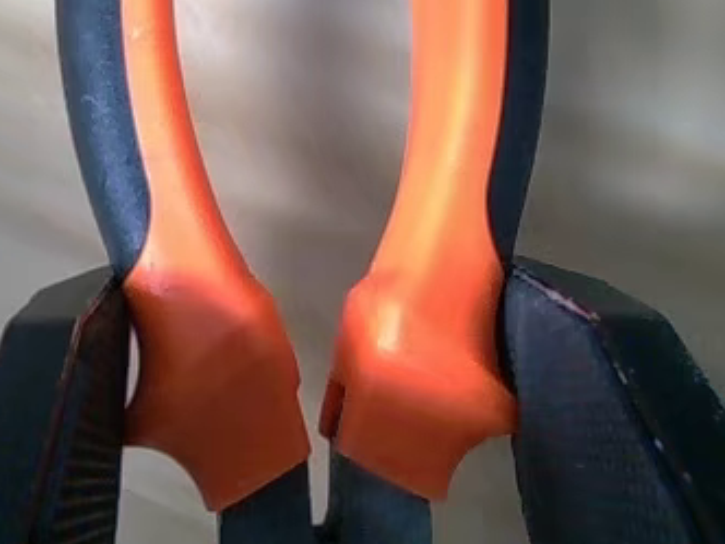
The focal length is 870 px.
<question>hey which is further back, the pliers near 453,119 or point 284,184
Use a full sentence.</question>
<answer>Of the two, the pliers near 453,119 and point 284,184, the farther is point 284,184.</answer>
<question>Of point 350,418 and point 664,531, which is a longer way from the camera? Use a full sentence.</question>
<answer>Of point 350,418 and point 664,531, the one with the larger depth is point 350,418.</answer>
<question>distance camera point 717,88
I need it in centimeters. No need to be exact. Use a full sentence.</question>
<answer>The camera is separated from point 717,88 by 13 centimetres.</answer>
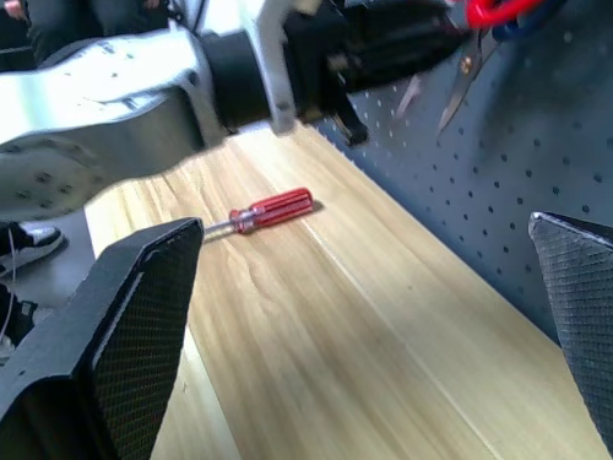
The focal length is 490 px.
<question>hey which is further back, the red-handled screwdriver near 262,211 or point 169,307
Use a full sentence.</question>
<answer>Of the two, the red-handled screwdriver near 262,211 and point 169,307, the farther is the red-handled screwdriver near 262,211.</answer>
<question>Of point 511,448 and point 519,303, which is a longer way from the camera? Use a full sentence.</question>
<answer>Of point 511,448 and point 519,303, the one with the larger depth is point 519,303.</answer>
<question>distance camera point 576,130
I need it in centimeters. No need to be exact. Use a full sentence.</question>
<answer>The camera is separated from point 576,130 by 30 centimetres.</answer>
